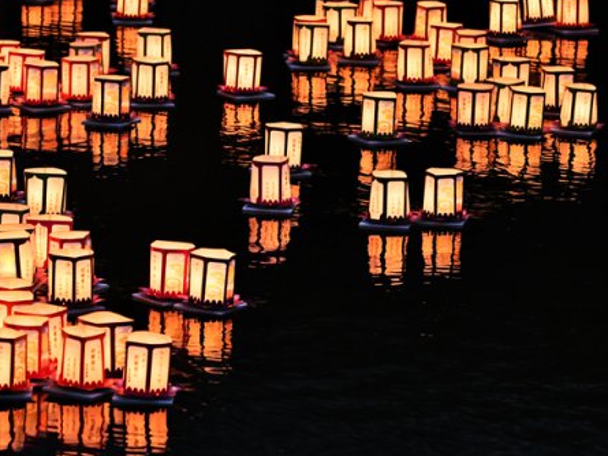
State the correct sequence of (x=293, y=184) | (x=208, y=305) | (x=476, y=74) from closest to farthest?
(x=208, y=305) → (x=293, y=184) → (x=476, y=74)

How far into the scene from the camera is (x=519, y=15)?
4308 centimetres

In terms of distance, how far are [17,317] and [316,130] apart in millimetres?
11885

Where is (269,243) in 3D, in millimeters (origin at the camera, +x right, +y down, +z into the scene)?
(-397, 183, 29110)

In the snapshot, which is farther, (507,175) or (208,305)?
(507,175)

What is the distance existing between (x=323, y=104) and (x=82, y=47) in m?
3.64

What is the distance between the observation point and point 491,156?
34.0 m

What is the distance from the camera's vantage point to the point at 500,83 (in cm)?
3543

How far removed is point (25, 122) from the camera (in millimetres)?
34913

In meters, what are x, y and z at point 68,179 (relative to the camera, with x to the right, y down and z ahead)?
(-2.98, -0.61, 31.74)

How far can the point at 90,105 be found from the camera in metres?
35.9

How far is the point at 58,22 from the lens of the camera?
42.2 metres

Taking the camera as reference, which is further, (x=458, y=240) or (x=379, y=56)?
(x=379, y=56)

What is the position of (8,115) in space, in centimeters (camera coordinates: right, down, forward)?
(-415, -159, 3526)

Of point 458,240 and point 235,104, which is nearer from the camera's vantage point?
point 458,240

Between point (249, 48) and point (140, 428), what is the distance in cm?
1853

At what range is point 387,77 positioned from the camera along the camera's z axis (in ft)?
128

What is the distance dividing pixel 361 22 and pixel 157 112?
4670 mm

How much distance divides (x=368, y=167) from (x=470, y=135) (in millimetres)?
2411

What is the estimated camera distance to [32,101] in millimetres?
35319

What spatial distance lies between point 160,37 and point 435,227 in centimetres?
933

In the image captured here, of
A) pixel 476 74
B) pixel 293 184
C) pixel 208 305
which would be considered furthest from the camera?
pixel 476 74

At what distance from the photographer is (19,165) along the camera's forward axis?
32.4m
